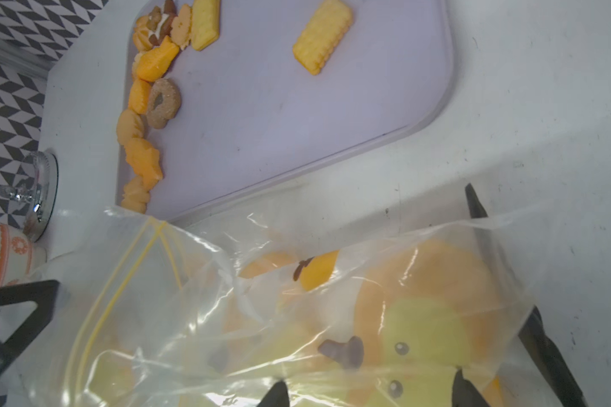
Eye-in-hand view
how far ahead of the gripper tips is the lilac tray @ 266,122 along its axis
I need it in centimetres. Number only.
18

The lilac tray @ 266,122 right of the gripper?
no

